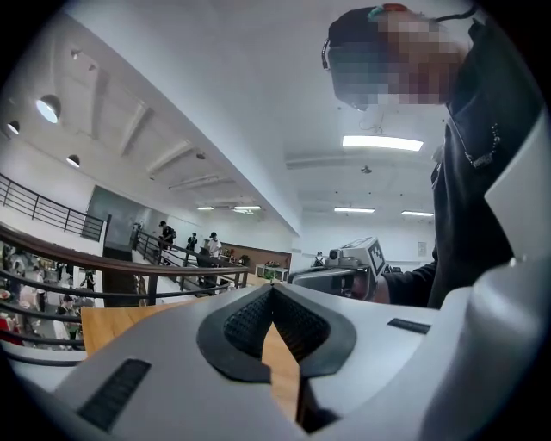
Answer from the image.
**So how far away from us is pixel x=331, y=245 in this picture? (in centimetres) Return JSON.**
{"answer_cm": 398.1}

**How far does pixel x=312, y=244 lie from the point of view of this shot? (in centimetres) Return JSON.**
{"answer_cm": 415.6}

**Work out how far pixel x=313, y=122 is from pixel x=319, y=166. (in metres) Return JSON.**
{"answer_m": 0.983}

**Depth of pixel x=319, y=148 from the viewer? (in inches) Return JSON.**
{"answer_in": 85.1}

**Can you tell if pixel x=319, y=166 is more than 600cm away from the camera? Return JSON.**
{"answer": false}

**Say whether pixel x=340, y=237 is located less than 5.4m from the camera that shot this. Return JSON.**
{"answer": true}

